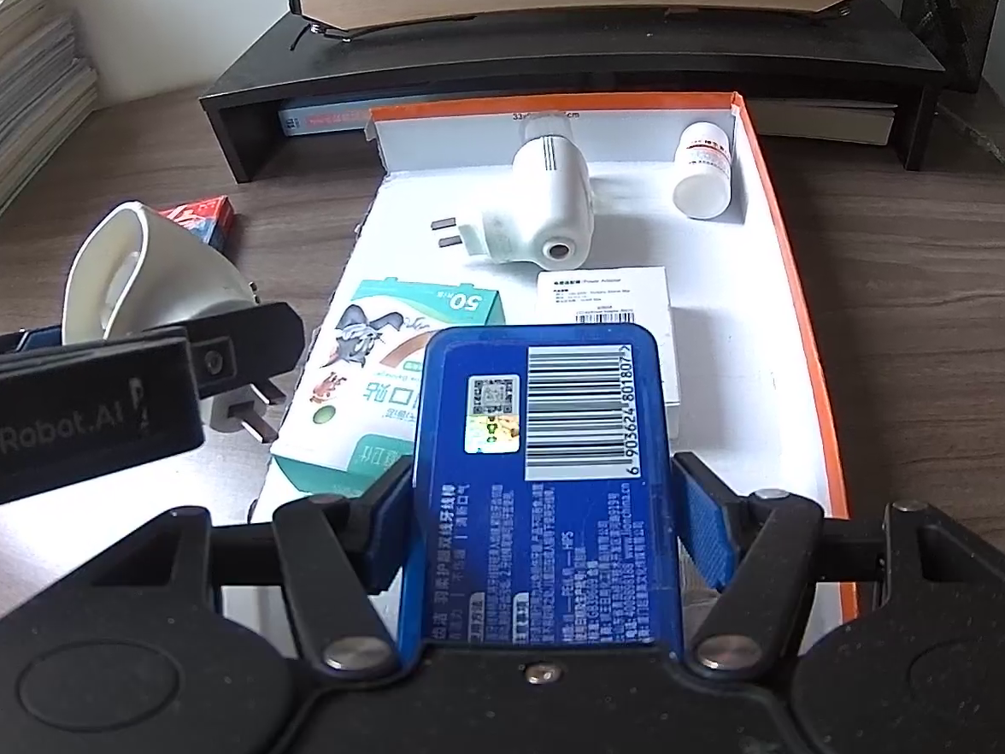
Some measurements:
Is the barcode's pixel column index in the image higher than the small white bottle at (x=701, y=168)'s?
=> no
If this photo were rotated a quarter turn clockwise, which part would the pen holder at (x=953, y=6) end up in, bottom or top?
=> bottom
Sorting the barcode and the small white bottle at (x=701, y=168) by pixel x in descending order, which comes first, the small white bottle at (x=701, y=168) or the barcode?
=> the small white bottle
